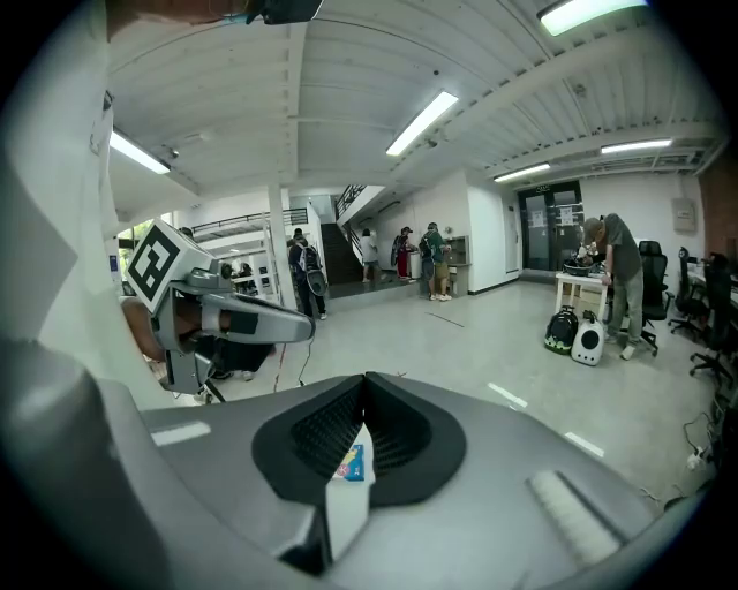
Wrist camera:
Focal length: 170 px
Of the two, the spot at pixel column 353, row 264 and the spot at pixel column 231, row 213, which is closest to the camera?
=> spot at pixel column 231, row 213
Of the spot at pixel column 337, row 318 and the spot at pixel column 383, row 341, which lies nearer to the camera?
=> spot at pixel column 383, row 341
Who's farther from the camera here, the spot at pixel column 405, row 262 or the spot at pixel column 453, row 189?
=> spot at pixel column 405, row 262
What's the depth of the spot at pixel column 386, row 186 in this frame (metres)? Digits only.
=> 3.7
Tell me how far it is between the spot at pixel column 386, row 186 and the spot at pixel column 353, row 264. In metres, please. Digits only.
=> 2.8
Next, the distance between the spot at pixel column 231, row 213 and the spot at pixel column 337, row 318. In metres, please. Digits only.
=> 4.2
